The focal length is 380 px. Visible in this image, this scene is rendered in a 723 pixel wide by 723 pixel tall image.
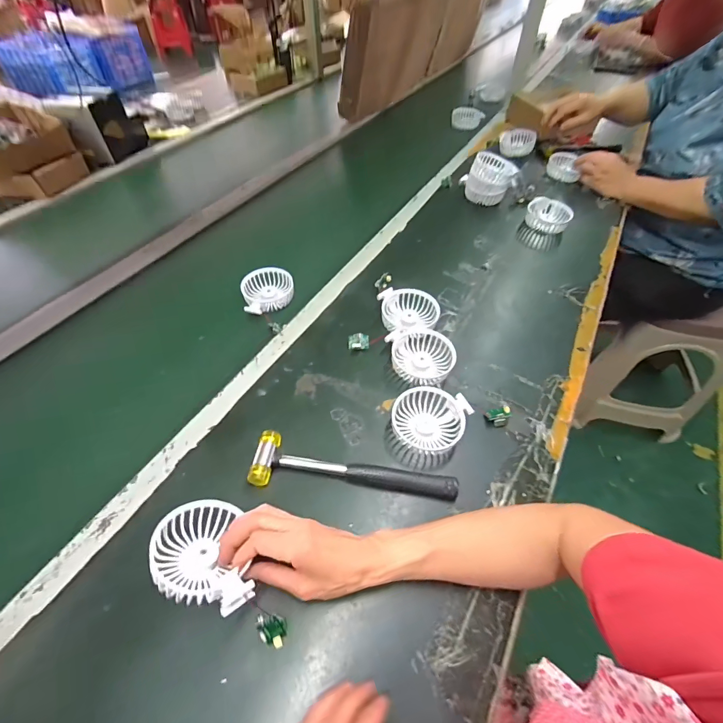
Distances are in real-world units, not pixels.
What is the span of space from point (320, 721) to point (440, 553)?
155mm

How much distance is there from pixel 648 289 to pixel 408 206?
2.170ft

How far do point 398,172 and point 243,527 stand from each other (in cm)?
123.1

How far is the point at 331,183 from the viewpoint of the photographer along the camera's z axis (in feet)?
3.602

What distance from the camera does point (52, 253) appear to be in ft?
3.374

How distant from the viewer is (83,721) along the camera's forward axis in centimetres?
31.3

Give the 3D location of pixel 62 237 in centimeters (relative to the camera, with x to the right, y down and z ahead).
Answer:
(-81.8, -33.9, 103.6)

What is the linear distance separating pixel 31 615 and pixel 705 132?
50.24 inches

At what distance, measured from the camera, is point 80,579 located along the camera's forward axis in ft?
1.235

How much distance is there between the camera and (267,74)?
1324 mm

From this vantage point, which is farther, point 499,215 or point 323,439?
point 499,215

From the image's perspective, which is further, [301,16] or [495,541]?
[301,16]

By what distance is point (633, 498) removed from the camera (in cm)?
114.8

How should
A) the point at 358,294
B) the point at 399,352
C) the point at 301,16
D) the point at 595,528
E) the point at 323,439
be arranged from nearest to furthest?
the point at 595,528, the point at 323,439, the point at 399,352, the point at 358,294, the point at 301,16

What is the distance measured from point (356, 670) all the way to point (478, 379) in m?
0.368

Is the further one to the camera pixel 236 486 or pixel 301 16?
pixel 301 16

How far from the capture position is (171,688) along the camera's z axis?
0.330m

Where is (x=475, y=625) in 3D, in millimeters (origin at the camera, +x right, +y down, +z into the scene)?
(111, 256, 367)

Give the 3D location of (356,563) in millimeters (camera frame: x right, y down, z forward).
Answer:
(-5, 188, 353)

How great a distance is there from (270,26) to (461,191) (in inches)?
43.42

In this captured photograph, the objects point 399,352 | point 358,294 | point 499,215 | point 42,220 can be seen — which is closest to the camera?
point 399,352

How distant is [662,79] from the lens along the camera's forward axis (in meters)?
0.952

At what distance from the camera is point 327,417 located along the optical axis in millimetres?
501
